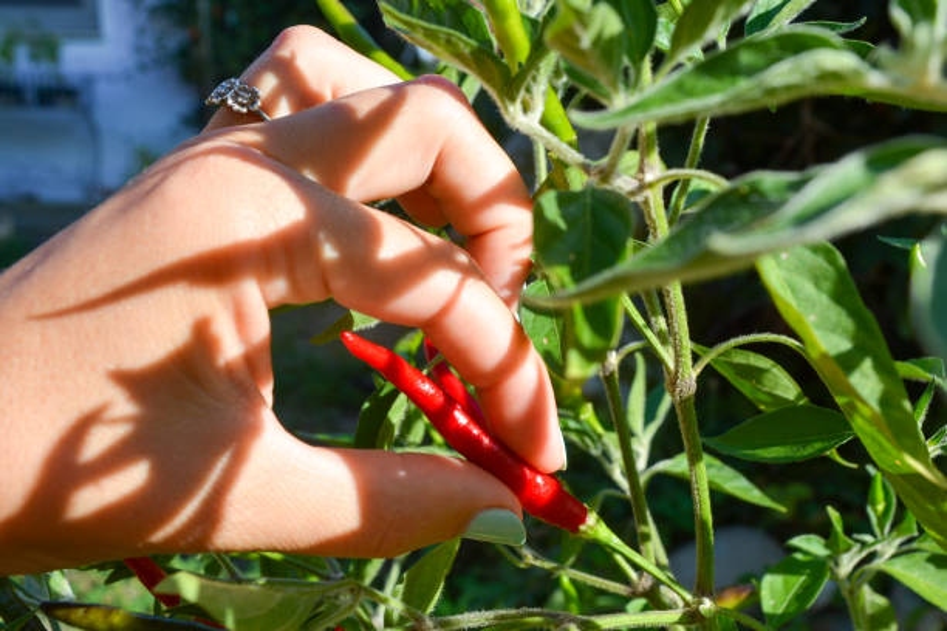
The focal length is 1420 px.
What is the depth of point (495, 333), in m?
0.29
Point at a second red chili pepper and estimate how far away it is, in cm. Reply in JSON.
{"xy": [472, 436], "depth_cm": 30.8}
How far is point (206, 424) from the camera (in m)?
0.27
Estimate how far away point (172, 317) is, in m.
0.27
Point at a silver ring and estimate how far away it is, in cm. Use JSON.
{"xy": [237, 98], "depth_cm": 34.8}
